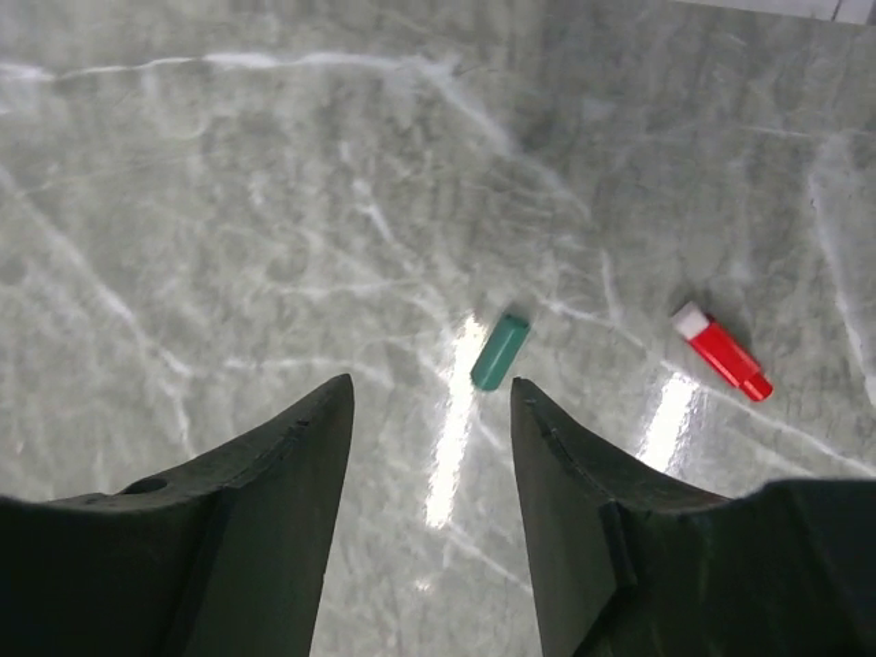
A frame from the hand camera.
Operator: If the camera were pointing due north, would the green cap at column 500, row 351 be west or east of the red cap at column 722, row 351?
Robot: west
Operator: Should the camera swing left or right to bring the red cap at column 722, row 351 toward the centre of the view?
Robot: right
